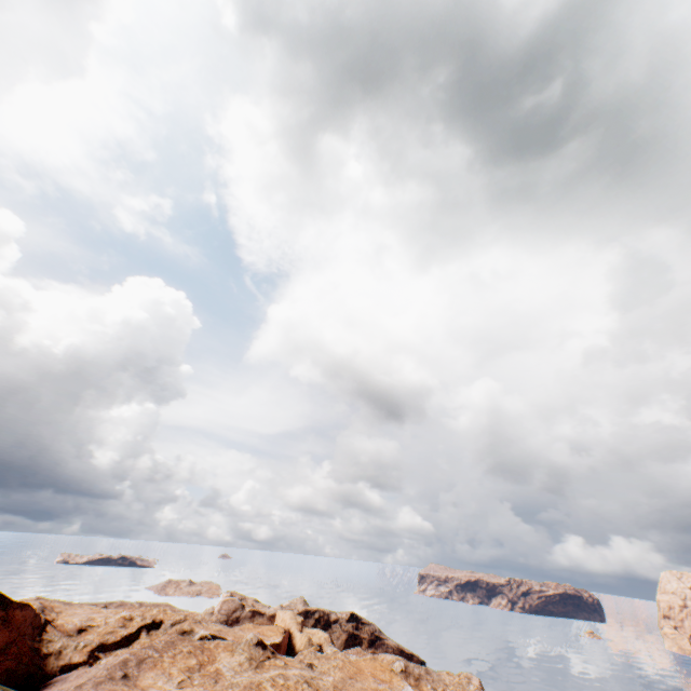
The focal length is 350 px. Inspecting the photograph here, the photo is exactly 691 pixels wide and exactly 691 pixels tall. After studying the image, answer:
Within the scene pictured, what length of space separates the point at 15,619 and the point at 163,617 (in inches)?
1132

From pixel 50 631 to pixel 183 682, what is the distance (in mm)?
26515

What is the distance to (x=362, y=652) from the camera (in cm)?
6400

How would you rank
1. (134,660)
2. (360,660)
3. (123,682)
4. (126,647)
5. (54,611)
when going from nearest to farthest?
1. (123,682)
2. (134,660)
3. (360,660)
4. (126,647)
5. (54,611)

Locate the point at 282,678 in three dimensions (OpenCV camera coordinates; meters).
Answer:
(-6.95, 36.63, 38.00)

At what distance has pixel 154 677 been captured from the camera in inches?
1550

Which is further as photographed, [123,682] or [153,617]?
[153,617]

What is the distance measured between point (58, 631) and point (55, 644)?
446 centimetres

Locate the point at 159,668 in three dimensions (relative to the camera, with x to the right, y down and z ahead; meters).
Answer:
(-22.17, 38.49, 41.12)

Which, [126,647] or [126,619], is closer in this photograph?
[126,647]

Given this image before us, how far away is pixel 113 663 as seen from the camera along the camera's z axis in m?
40.0

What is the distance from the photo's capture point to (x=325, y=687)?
133ft

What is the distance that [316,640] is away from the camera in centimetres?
7269

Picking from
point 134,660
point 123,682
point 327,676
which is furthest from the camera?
point 327,676

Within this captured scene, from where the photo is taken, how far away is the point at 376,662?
48125mm

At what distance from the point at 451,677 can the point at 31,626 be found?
64.8m

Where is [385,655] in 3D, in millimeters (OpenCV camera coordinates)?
(7427, 56938, 63375)

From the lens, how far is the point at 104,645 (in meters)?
50.4

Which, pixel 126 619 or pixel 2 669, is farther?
pixel 126 619

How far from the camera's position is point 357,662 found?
4775cm

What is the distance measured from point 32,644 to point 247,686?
31.1m

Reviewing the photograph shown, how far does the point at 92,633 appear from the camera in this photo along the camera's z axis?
54.2 meters

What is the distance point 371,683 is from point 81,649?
132 ft
